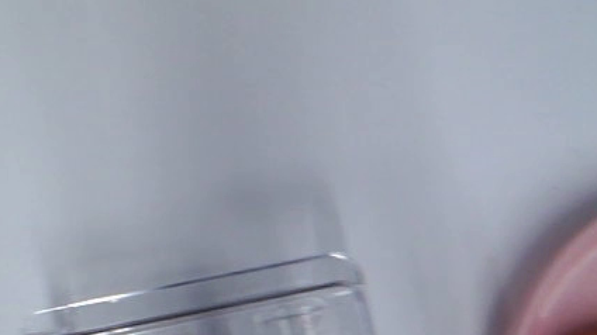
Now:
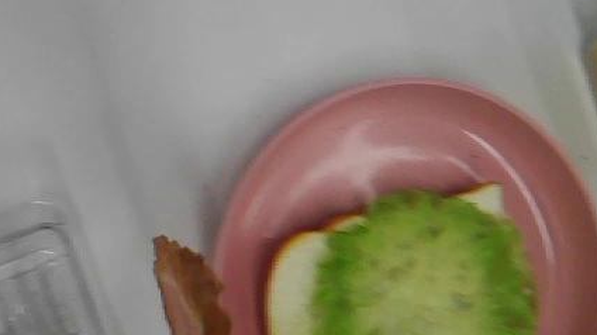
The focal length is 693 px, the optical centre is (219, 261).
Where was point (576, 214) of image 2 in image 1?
out of view
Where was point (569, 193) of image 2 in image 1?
out of view
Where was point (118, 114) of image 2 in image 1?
[419, 169]
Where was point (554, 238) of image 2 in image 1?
out of view
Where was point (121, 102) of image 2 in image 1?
[425, 156]
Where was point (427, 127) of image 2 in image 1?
out of view
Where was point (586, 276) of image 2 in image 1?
out of view
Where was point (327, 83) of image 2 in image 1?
out of view
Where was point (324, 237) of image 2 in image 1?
out of view
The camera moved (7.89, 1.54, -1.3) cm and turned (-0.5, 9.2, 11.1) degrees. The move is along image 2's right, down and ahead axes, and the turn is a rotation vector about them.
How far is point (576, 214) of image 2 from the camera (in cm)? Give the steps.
In image 1: out of view, so can't triangulate
Estimated depth ≈ 36.2 cm
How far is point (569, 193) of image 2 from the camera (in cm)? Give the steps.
In image 1: out of view, so can't triangulate
Estimated depth ≈ 36.1 cm
